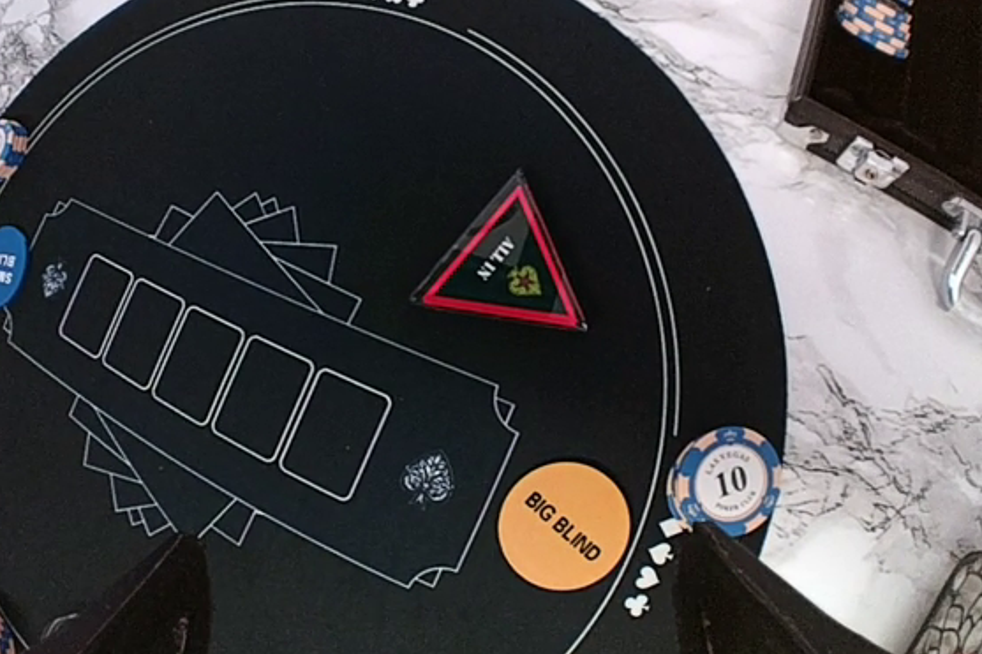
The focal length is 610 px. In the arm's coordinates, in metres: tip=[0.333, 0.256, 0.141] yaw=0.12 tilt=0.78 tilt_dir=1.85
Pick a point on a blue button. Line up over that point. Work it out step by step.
Blue button: at (4, 254)
Going straight down, the gripper lands at: (495, 506)
Offset right in the picture ≈ -0.270 m
Offset up in the picture ≈ 0.116 m
Picture right, in the arm's axes = (cos(yaw), sin(yaw)) = (cos(0.12), sin(0.12)) = (0.993, 0.120)
Picture up, in the arm's axes = (-sin(yaw), cos(yaw)) = (-0.120, 0.993)
Move = offset right * picture right + offset up * picture up = -0.270 * (0.993, 0.120) + 0.116 * (-0.120, 0.993) = (-0.282, 0.083) m
New position = tip + move = (0.333, 0.256) + (-0.282, 0.083) = (0.051, 0.339) m
Length of the move = sqrt((-0.282)^2 + 0.083^2) = 0.294 m
Lined up to begin with (within 0.02 m)? 0.294 >= 0.02, so no
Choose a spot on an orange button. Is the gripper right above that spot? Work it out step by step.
Orange button: at (565, 515)
Going straight down, the gripper lands at: (495, 506)
Offset right in the picture ≈ 0.026 m
Offset up in the picture ≈ -0.004 m
Picture right, in the arm's axes = (cos(yaw), sin(yaw)) = (cos(0.12), sin(0.12)) = (0.993, 0.120)
Picture up, in the arm's axes = (-sin(yaw), cos(yaw)) = (-0.120, 0.993)
Move = offset right * picture right + offset up * picture up = 0.026 * (0.993, 0.120) + (-0.004) * (-0.120, 0.993) = (0.026, -0.001) m
New position = tip + move = (0.333, 0.256) + (0.026, -0.001) = (0.359, 0.255) m
Length of the move = sqrt(0.026^2 + (-0.001)^2) = 0.026 m
Lined up (within 0.02 m)? 0.026 >= 0.02, so no
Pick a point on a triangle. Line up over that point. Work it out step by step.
Triangle: at (501, 272)
Going straight down, the gripper lands at: (495, 506)
Offset right in the picture ≈ 0.005 m
Offset up in the picture ≈ 0.090 m
Picture right, in the arm's axes = (cos(yaw), sin(yaw)) = (cos(0.12), sin(0.12)) = (0.993, 0.120)
Picture up, in the arm's axes = (-sin(yaw), cos(yaw)) = (-0.120, 0.993)
Move = offset right * picture right + offset up * picture up = 0.005 * (0.993, 0.120) + 0.090 * (-0.120, 0.993) = (-0.006, 0.090) m
New position = tip + move = (0.333, 0.256) + (-0.006, 0.090) = (0.327, 0.346) m
Length of the move = sqrt((-0.006)^2 + 0.090^2) = 0.090 m
Lined up to begin with (within 0.02 m)? 0.090 >= 0.02, so no
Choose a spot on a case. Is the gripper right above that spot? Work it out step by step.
Case: at (921, 126)
Going straight down, the gripper lands at: (495, 506)
Offset right in the picture ≈ 0.201 m
Offset up in the picture ≈ 0.141 m
Picture right, in the arm's axes = (cos(yaw), sin(yaw)) = (cos(0.12), sin(0.12)) = (0.993, 0.120)
Picture up, in the arm's axes = (-sin(yaw), cos(yaw)) = (-0.120, 0.993)
Move = offset right * picture right + offset up * picture up = 0.201 * (0.993, 0.120) + 0.141 * (-0.120, 0.993) = (0.183, 0.164) m
New position = tip + move = (0.333, 0.256) + (0.183, 0.164) = (0.516, 0.420) m
Length of the move = sqrt(0.183^2 + 0.164^2) = 0.246 m
Lined up (within 0.02 m)? 0.246 >= 0.02, so no
